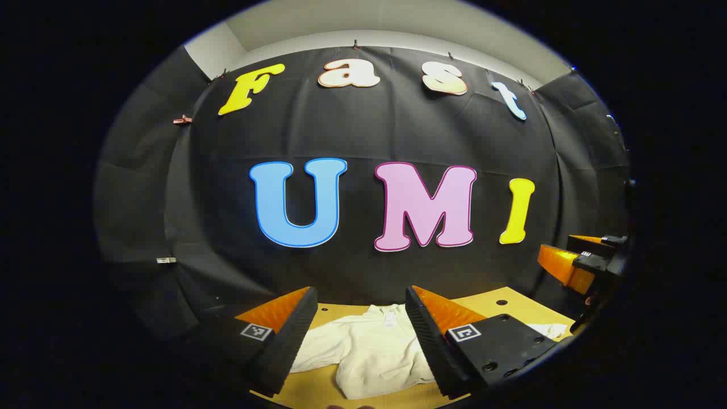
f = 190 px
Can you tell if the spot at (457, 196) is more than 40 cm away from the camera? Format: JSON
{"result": true}

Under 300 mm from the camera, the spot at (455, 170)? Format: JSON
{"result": false}

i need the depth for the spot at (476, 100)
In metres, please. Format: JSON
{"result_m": 0.487}

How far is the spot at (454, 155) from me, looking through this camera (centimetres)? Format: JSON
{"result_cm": 48.0}

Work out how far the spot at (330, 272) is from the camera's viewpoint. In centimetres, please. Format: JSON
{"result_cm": 55.3}

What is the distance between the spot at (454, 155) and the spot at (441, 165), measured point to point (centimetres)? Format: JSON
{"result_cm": 6.2}

